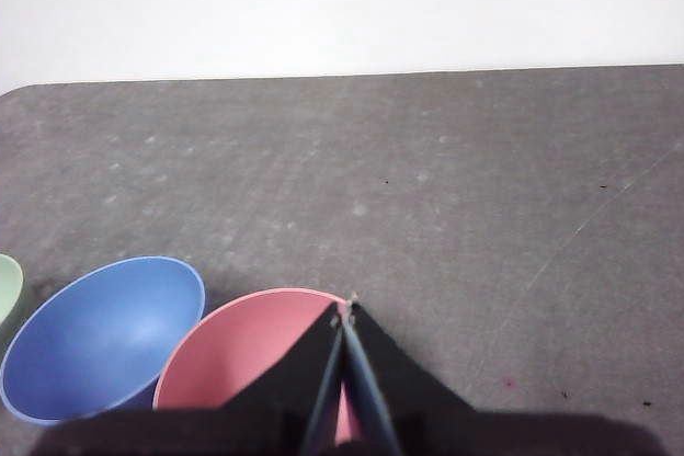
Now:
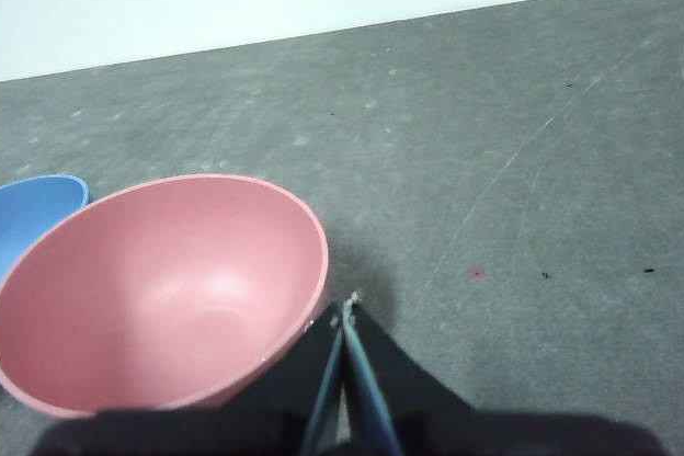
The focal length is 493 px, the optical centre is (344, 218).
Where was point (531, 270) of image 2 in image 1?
[553, 388]
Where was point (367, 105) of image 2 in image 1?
[419, 177]
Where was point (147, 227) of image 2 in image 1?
[250, 323]
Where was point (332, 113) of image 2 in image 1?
[387, 181]
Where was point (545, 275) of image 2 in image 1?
[564, 395]
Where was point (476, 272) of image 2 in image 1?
[508, 382]
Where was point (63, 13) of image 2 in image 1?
[135, 31]
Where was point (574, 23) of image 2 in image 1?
[616, 107]
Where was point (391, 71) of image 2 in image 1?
[442, 138]
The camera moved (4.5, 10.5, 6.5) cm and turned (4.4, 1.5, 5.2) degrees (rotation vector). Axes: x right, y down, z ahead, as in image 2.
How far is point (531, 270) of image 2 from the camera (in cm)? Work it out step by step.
Match in image 1: (553, 388)
Lens distortion: small
Without the rotation = (553, 388) rotated by (-4.4, -1.5, -5.2) degrees = (560, 410)
Disparity in y = 410 − 270 = 140 px
Pixels from centre = 410 − 218 = 192 px
Depth = (focal length × move down − pixels from centre × move ahead) ÷ disparity = (493 × 10.5 − 192 × 6.5) ÷ 140 = (5176.5 − 1248) ÷ 140 = 3928.5 ÷ 140 = 28.1 cm
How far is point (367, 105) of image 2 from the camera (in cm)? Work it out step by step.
Match in image 1: (419, 177)
Lens distortion: small
Without the rotation = (419, 177) rotated by (-4.4, -1.5, -5.2) degrees = (403, 209)
Disparity in y = 209 − 105 = 104 px
Pixels from centre = 209 − 218 = -9 px
Depth = (focal length × move down − pixels from centre × move ahead) ÷ disparity = (493 × 10.5 − (-9) × 6.5) ÷ 104 = (5176.5 − (-58.5)) ÷ 104 = 5235 ÷ 104 = 50.3 cm
